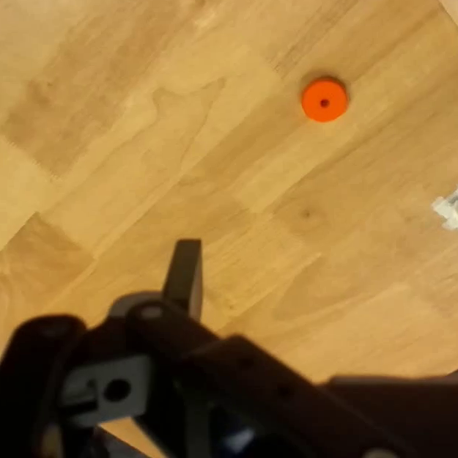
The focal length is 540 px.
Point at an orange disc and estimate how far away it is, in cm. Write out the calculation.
Position in the image: (324, 100)
Opposite edges: (302, 100), (347, 100)
Size in pixels = 347 - 302 = 45 px
True size: about 3.7 cm
Distance from the camera = focal length * true size / size in pixels = 540 * 3.7 / 45 = 44.4 cm
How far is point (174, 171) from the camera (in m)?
0.495
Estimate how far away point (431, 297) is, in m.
0.551
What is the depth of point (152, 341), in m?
0.106
